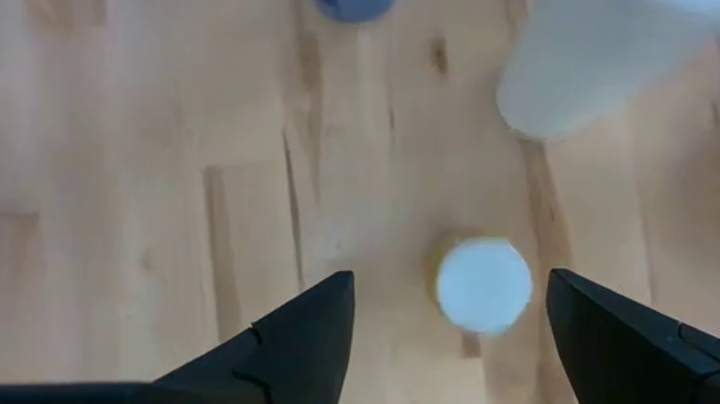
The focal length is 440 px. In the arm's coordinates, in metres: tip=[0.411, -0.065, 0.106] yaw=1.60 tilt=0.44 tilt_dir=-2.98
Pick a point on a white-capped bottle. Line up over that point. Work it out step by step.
White-capped bottle: pixel (483, 285)
Where the gripper would land: (461, 288)
Offset right in the image ≈ 0.006 m
Offset up in the image ≈ 0.001 m
Image right, in the arm's axes = (cos(yaw), sin(yaw)) = (cos(1.60), sin(1.60)) = (-0.029, 1.000)
Image up, in the arm's axes = (-sin(yaw), cos(yaw)) = (-1.000, -0.029)
Move = offset right × image right + offset up × image up = 0.006 × (-0.029, 1.000) + 0.001 × (-1.000, -0.029) = (-0.001, 0.006) m
Target = tip + move = (0.411, -0.065) + (-0.001, 0.006) = (0.410, -0.059) m
Distance to move = √((-0.001)² + 0.006²) = 0.006 m
Lined up already (within 0.02 m)? 0.006 < 0.02, so yes
